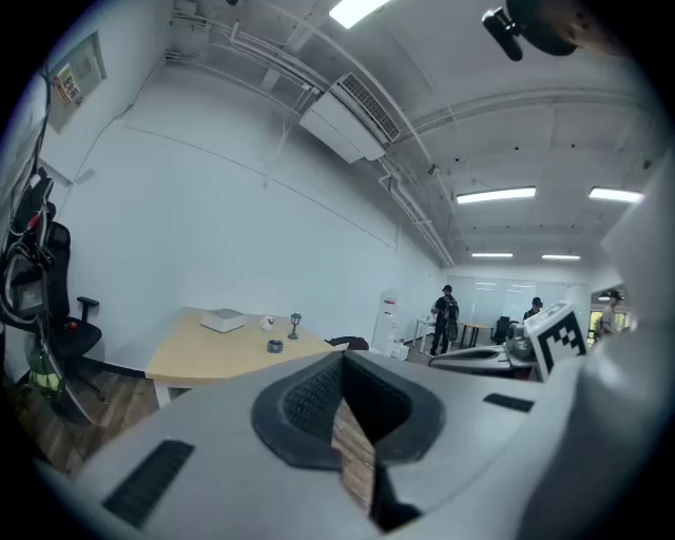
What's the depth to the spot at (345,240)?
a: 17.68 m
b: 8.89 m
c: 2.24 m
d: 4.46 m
c
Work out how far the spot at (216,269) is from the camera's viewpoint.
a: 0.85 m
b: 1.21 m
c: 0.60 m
b
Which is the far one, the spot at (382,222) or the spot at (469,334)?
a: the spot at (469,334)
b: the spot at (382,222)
a
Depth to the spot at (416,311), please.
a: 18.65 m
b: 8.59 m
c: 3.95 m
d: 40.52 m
c
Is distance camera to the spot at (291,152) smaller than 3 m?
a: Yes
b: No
a
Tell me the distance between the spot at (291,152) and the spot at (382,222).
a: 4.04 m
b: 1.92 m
b
